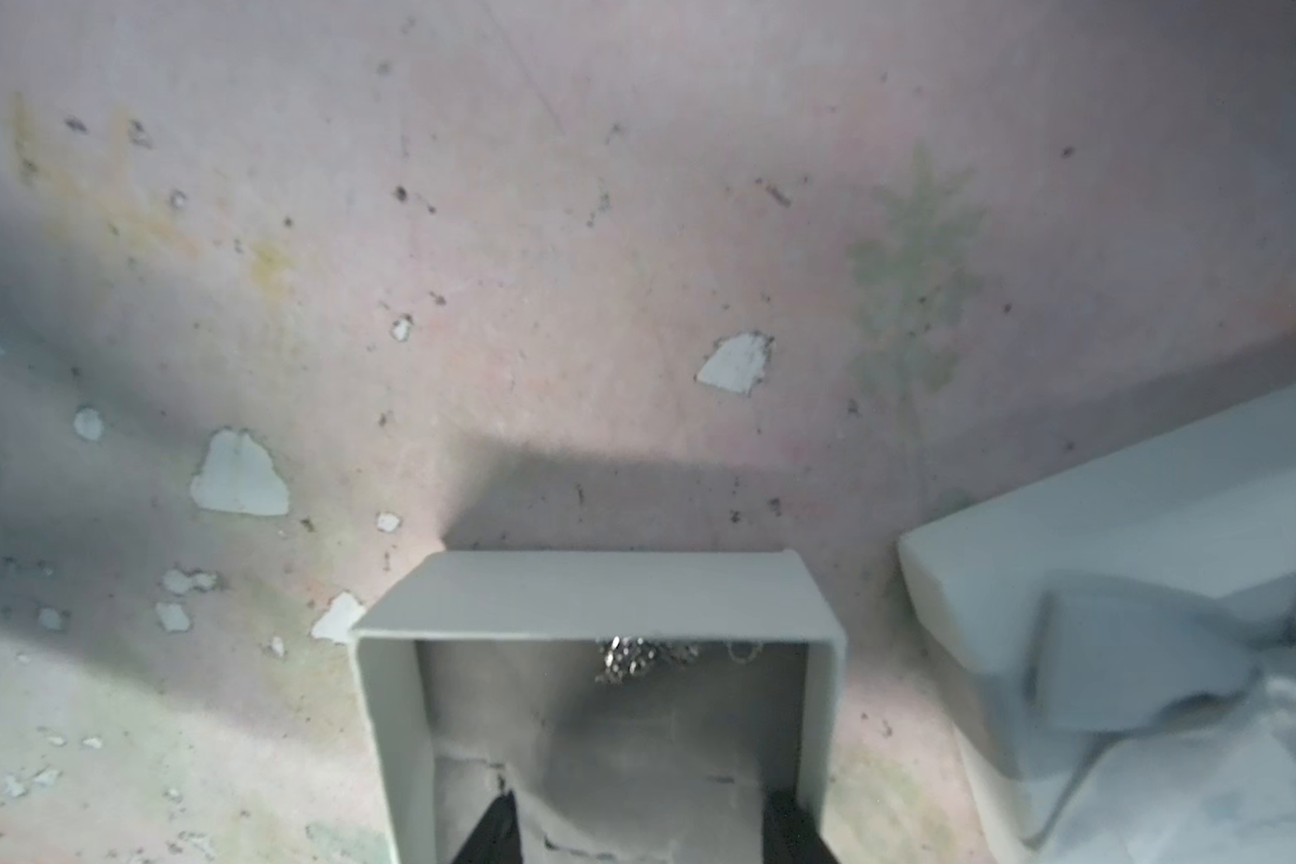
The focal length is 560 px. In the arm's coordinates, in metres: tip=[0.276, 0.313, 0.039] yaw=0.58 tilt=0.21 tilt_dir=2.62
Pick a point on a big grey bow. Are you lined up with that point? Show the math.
Big grey bow: at (1142, 651)
Where the gripper would land: (645, 713)
Error right in the picture ≈ 0.074 m
Error up in the picture ≈ 0.033 m
Picture right, in the arm's axes = (cos(yaw), sin(yaw)) = (cos(0.58), sin(0.58)) = (0.836, 0.548)
Picture up, in the arm's axes = (-sin(yaw), cos(yaw)) = (-0.548, 0.836)
Move = error right × picture right + error up × picture up = 0.074 × (0.836, 0.548) + 0.033 × (-0.548, 0.836) = (0.044, 0.068) m
New position = tip + move = (0.276, 0.313) + (0.044, 0.068) = (0.320, 0.381) m
Length of the move = √(0.044² + 0.068²) = 0.081 m
Lined up (within 0.02 m)? 0.081 ≥ 0.02, so no
